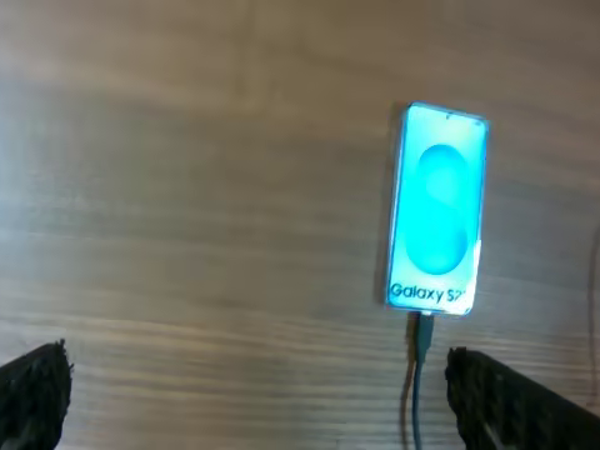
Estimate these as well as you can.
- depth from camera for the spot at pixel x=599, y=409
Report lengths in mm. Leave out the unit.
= 352
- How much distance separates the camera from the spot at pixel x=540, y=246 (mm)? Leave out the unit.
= 338
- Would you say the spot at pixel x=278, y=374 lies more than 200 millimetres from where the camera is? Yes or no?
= yes
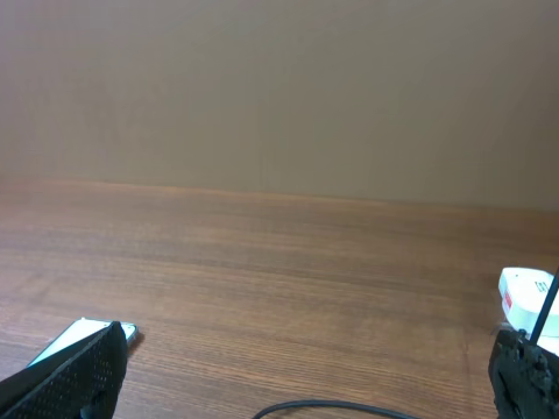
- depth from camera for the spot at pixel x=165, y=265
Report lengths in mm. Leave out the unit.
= 475
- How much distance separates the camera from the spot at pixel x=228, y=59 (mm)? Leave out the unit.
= 587
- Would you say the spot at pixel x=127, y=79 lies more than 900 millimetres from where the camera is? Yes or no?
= no
